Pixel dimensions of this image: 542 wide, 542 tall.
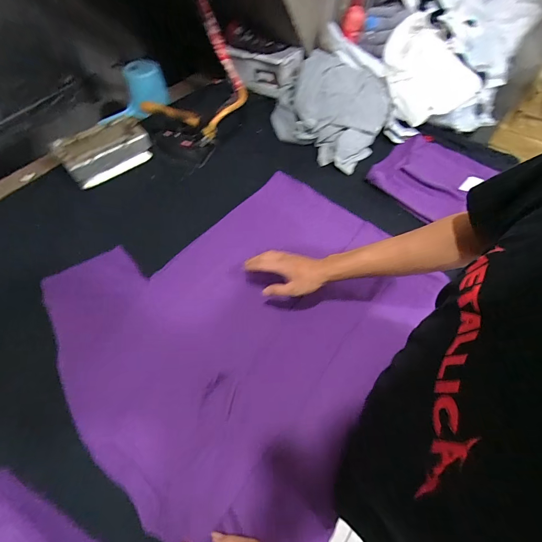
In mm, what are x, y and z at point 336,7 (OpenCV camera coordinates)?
(196, -793, 947)

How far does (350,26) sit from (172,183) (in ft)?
2.384

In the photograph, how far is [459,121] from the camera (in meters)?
0.938

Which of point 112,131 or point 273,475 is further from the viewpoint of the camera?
point 112,131

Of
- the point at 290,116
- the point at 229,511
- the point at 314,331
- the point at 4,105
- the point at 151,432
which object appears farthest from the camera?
the point at 4,105

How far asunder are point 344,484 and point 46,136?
58.81 inches

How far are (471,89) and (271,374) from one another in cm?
99.1

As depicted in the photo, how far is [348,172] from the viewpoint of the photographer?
89.6cm

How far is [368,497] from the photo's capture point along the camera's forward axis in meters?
0.499

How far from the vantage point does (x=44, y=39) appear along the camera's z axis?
105.1 centimetres

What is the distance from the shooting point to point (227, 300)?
2.179ft

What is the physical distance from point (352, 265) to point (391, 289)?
178mm

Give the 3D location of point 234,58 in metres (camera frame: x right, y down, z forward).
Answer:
(-0.117, -0.674, 0.998)

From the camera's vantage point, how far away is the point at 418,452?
510 mm

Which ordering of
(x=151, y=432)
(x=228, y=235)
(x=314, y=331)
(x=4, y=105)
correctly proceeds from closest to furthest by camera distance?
(x=151, y=432)
(x=314, y=331)
(x=228, y=235)
(x=4, y=105)

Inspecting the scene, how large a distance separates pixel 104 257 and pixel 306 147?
0.630m

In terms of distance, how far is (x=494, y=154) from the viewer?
2.978ft

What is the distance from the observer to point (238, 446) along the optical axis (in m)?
0.543

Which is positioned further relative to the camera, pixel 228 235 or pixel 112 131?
pixel 112 131

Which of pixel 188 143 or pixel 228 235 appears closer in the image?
pixel 228 235

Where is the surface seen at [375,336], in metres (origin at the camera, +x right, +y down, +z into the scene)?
(0.207, 0.130, 0.627)

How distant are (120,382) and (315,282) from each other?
0.394 metres

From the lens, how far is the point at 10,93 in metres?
1.046
